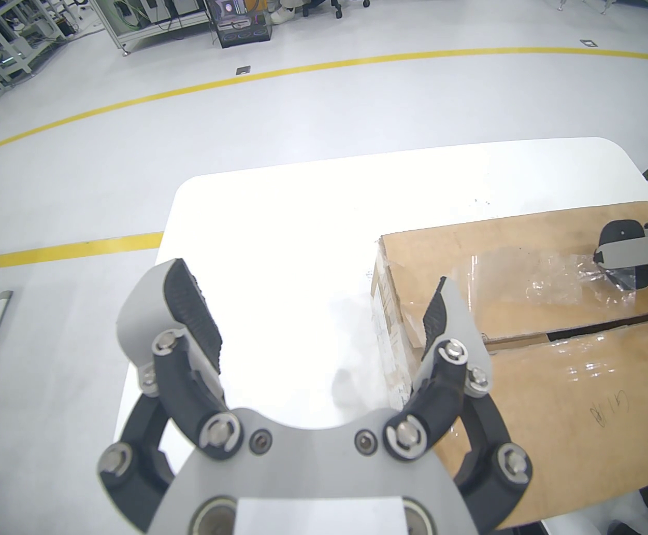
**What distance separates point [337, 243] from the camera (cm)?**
44.6 cm.

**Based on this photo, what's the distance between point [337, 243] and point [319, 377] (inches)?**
About 8.8 in, straight-line.

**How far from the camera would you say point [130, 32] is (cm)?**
Depth: 211.3 cm.

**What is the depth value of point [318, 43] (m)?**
It's roughly 1.944 m from the lens.

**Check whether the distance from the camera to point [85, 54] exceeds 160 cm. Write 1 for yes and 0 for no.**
1

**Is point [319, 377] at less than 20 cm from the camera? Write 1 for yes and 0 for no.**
0

